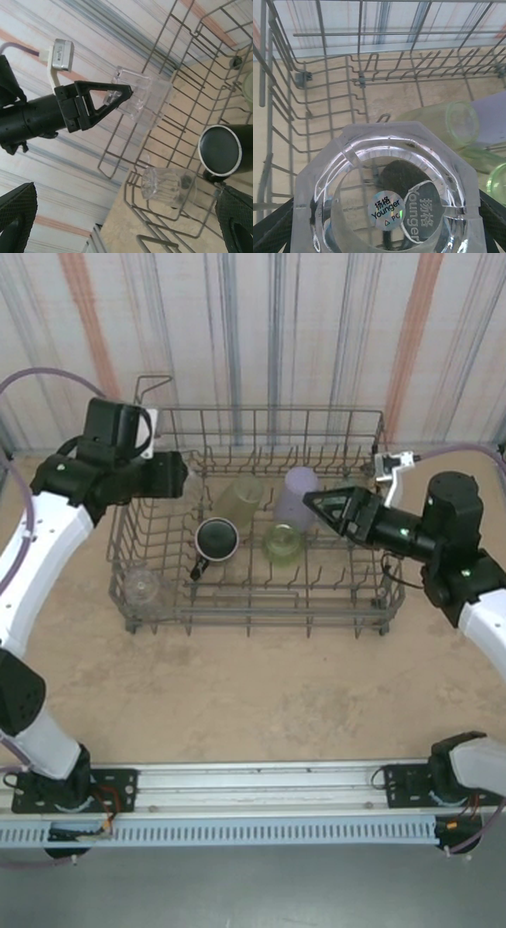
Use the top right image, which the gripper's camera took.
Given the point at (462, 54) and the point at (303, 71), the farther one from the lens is the point at (462, 54).
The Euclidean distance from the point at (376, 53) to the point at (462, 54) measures 218 millimeters.
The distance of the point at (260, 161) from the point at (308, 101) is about 136 millimeters.
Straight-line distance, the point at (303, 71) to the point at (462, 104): 315 millimeters.
